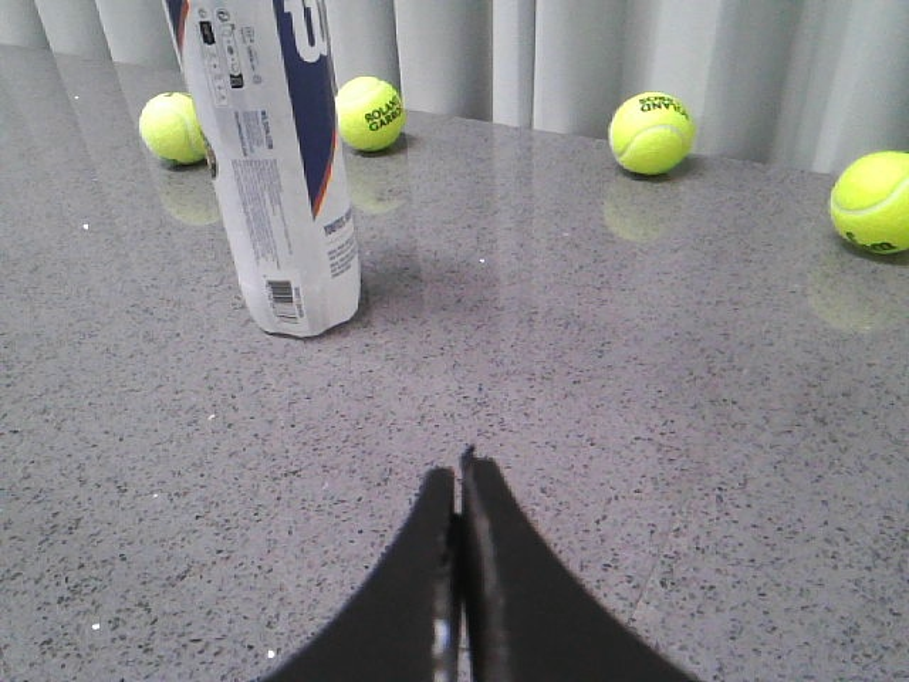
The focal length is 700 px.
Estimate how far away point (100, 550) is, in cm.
30.4
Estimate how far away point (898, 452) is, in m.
0.332
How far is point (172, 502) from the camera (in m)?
0.325
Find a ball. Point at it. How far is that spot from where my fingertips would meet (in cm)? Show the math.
Where the fingertips would meet: pixel (467, 516), depth ≈ 11.7 cm
Ball: pixel (651, 128), depth ≈ 57.0 cm
Forward = object depth − fingertip depth = 57.0 − 11.7 = 45.3 cm
Right of the fingertips ≈ 16.0 cm
Down from the fingertips ≈ -19.1 cm
Straight-line distance = √(forward² + right² + down²) = √(45.3² + 16.0² + (-19.1)²) = 51.7 cm
